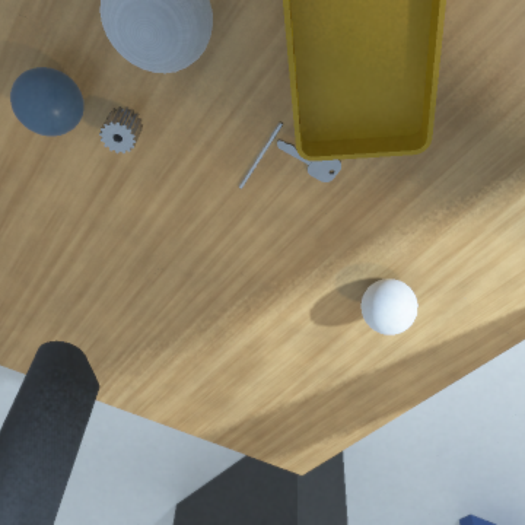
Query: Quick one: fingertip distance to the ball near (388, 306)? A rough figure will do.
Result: 296mm
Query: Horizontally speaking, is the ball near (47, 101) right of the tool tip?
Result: no
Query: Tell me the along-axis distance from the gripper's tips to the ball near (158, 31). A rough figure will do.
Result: 189mm
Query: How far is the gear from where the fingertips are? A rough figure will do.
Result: 258mm
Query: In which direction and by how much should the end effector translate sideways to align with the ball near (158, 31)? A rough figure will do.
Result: left: 74mm
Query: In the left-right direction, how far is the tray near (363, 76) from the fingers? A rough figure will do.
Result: right: 33mm
